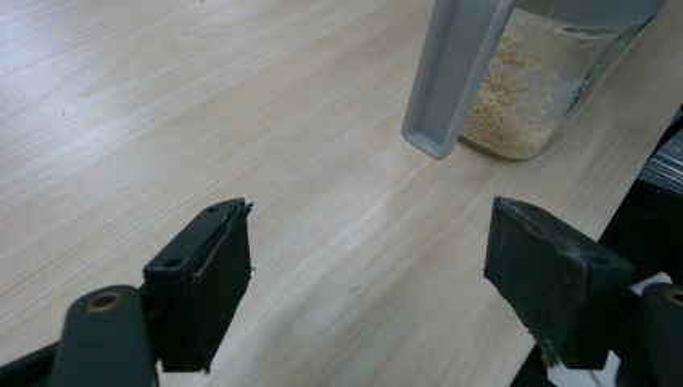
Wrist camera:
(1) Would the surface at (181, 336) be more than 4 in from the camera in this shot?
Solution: No
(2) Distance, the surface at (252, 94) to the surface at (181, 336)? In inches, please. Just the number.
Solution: 6.2
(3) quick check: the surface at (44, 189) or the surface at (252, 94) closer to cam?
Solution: surface at (44, 189)
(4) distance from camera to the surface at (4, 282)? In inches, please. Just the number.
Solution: 5.2
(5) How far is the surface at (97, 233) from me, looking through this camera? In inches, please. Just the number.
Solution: 5.7
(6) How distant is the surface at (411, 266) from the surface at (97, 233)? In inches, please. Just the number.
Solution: 5.1
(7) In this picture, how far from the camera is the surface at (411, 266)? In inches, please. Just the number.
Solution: 5.5
